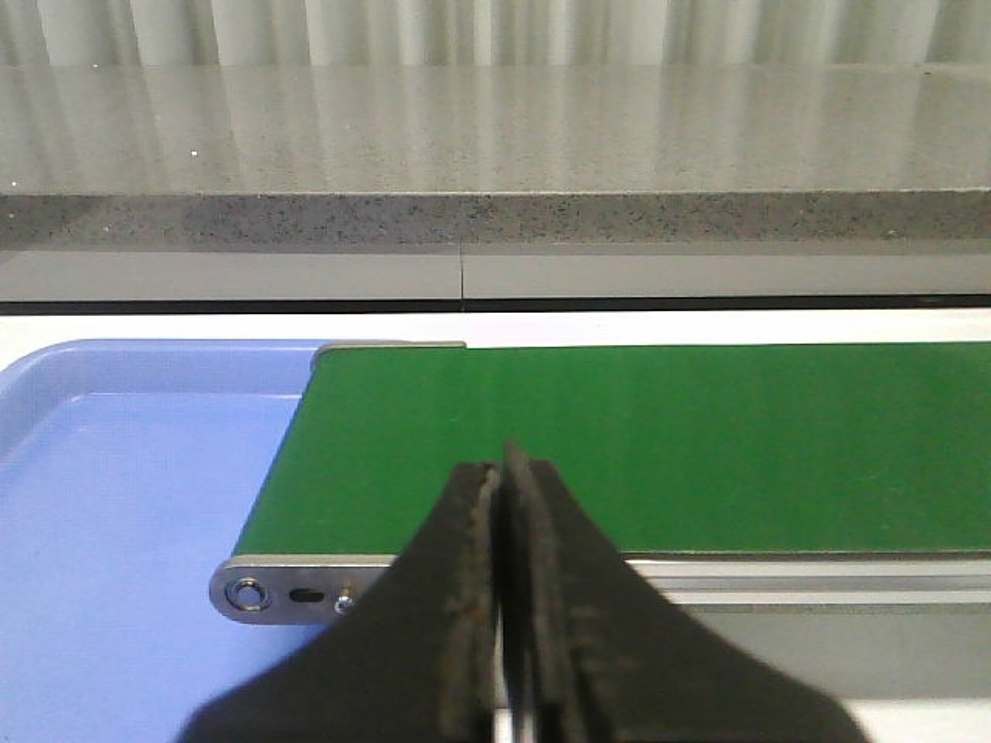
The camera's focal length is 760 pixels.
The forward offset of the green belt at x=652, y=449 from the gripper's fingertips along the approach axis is 17.6 cm.
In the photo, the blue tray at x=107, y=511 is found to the left of the gripper.
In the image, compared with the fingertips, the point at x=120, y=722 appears lower.
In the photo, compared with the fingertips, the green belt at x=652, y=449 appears higher.
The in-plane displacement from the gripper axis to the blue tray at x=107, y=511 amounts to 18.9 cm left and 14.1 cm down.
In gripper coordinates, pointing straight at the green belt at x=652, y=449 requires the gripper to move down.
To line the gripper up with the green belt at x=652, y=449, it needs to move 6.6 cm right.
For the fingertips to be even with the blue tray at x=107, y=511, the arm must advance 23.3 cm.
